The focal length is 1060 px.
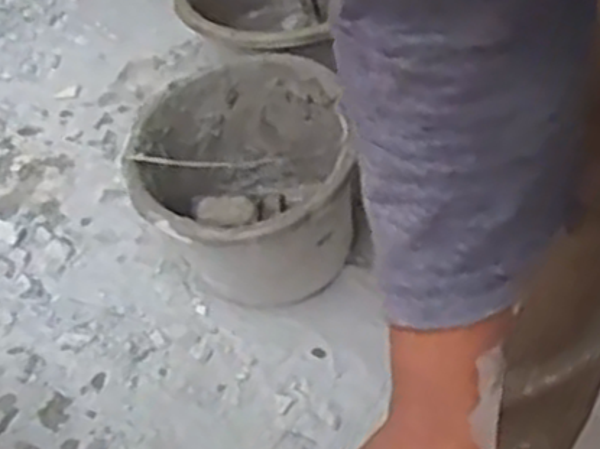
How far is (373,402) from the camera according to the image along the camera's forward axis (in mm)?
949

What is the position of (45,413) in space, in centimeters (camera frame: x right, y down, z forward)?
(-22.2, 16.6, 94.4)

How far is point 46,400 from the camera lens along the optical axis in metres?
0.956

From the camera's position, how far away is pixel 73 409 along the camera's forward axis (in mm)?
947

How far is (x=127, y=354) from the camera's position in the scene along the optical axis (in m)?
0.995

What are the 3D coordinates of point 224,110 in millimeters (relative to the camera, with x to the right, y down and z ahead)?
(-77, -118, 1101)

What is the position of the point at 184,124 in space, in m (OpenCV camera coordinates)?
(-0.115, -0.100, 1.073)

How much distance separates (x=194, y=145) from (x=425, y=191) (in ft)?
2.312

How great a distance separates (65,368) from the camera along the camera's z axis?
985 millimetres

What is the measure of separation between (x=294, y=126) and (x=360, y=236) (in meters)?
0.131

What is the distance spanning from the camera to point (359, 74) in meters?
0.409

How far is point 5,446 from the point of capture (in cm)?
90.7

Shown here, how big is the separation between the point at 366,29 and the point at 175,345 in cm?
65.3

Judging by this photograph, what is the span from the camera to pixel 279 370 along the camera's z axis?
0.961 meters

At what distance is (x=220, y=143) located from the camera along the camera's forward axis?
1100 millimetres

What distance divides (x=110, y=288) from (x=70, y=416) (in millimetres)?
167
